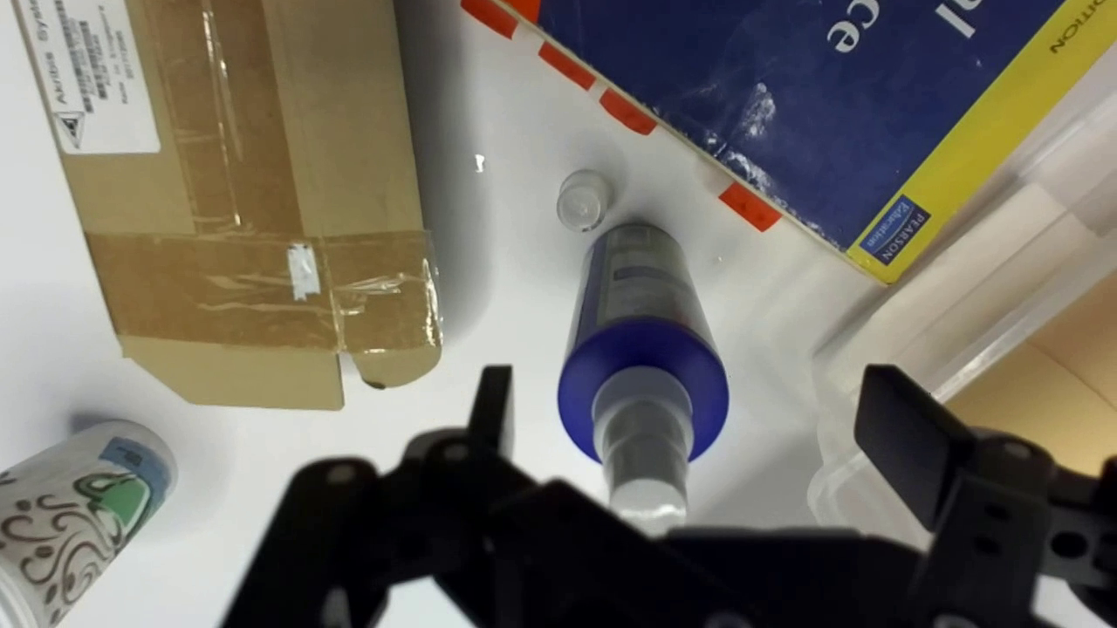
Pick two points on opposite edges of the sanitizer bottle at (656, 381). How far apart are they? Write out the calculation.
True size: about 4.9 cm
Endpoints: (565, 361), (728, 397)
Size in pixels = sqrt((728 - 565)^2 + (397 - 361)^2) = 167 px
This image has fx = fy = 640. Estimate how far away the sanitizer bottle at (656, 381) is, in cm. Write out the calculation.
Distance from the camera = focal length * true size / size in pixels = 640 * 4.9 / 167 = 18.8 cm
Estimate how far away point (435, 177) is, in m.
0.307
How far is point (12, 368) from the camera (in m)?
0.362
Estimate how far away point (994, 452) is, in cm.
11.5
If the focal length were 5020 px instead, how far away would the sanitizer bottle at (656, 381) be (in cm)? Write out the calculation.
Distance from the camera = focal length * true size / size in pixels = 5020 * 4.9 / 167 = 147.3 cm
